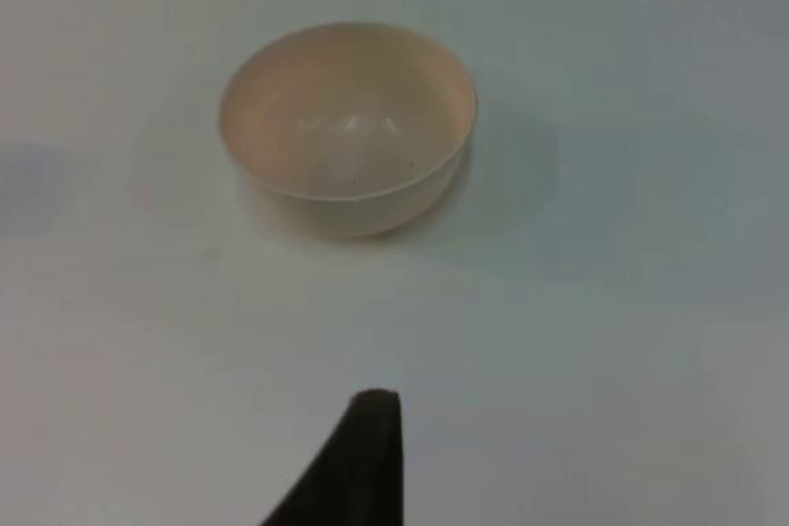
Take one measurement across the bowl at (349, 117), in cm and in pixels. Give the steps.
Physical size ≈ 13.7 cm
Edge pixels: (275, 43), (438, 198)
Size in the image = √((438 - 275)² + (198 - 43)²) = 225 px
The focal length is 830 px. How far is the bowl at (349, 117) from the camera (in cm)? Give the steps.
Distance from the camera = focal length × physical size / size in the image = 830 × 13.7 / 225 = 50.5 cm
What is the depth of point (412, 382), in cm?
43.2
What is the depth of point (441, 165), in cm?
44.5
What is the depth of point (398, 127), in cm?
54.6
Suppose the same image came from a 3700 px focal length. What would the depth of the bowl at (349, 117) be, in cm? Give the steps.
Distance from the camera = focal length × physical size / size in the image = 3700 × 13.7 / 225 = 225.3 cm
